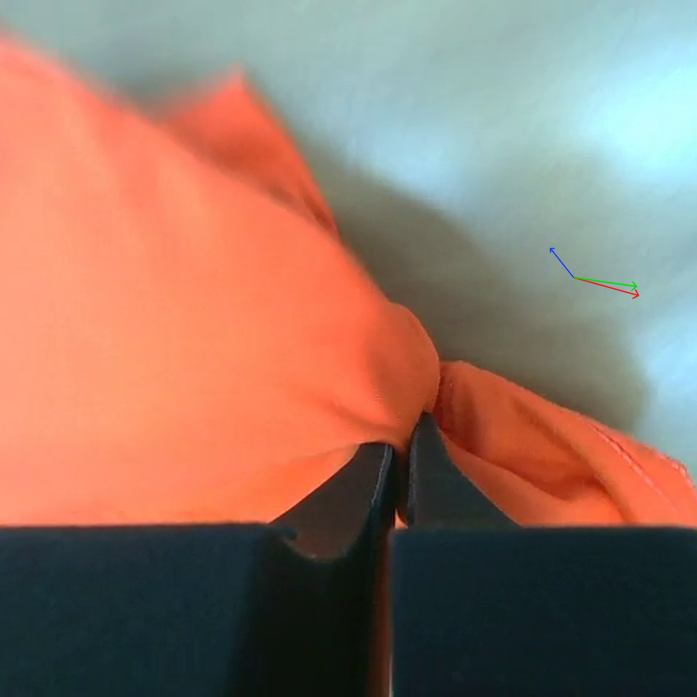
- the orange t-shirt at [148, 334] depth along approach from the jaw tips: 6.4 cm
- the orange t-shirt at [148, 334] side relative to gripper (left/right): Left
